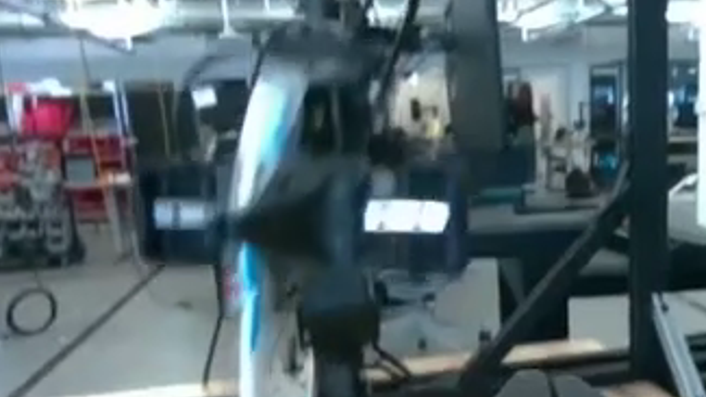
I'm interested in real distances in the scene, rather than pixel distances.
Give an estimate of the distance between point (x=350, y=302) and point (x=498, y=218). About 47.6 cm
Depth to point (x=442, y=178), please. About 37.2 cm
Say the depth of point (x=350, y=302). About 74.4 cm
